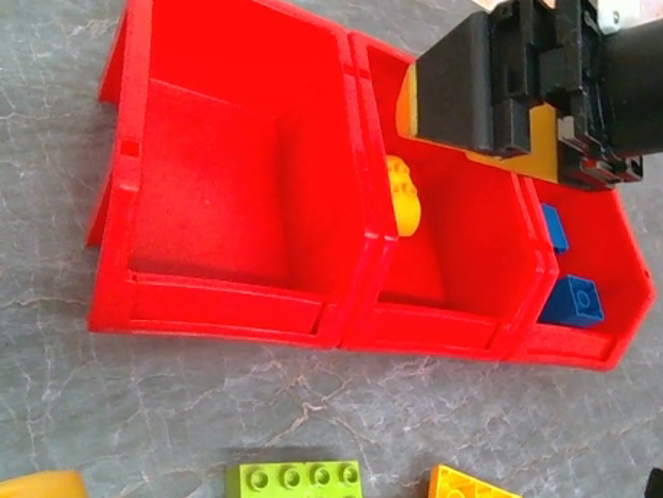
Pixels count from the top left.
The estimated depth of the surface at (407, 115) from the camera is 0.271 meters.
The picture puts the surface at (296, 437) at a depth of 0.290 meters.
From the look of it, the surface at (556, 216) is 0.454 meters from the camera.
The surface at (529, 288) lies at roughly 0.333 meters from the camera.
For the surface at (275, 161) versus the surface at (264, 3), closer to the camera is the surface at (264, 3).
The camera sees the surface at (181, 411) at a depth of 0.266 meters.
